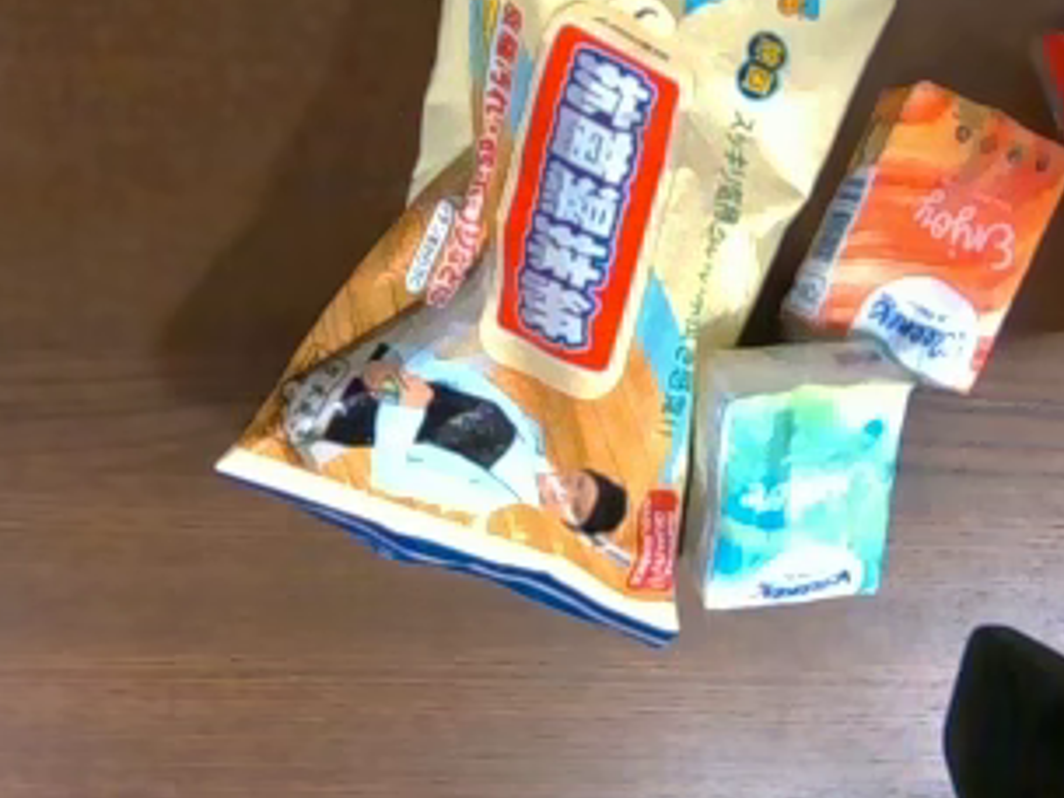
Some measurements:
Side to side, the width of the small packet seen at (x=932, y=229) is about 0.056 metres.
